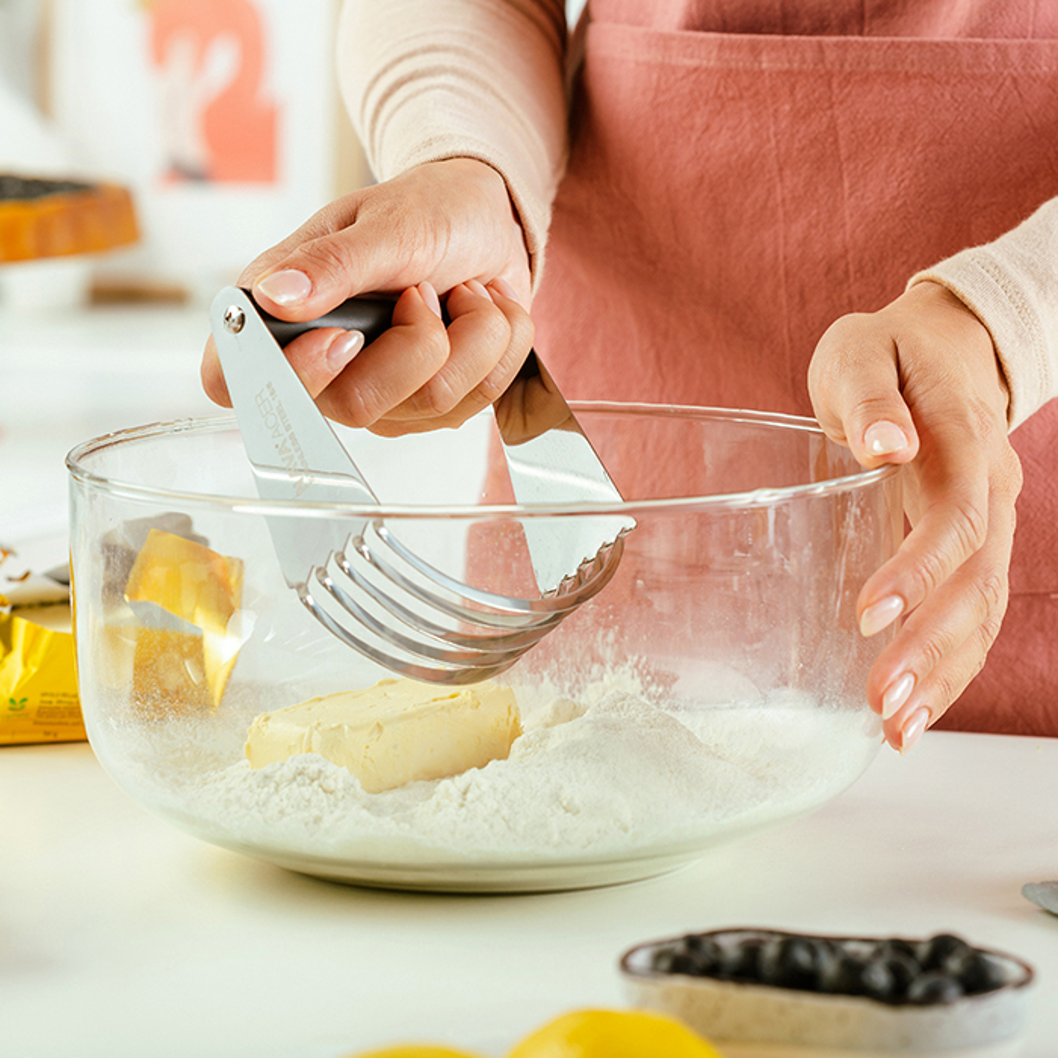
How broad is the pastry blender?
A. 107mm B. 270mm C. 427mm D. 170mm
A
Can you tell me whether the pastry blender or the ceramic dish is closer to the camera?
A. the pastry blender B. the ceramic dish
B
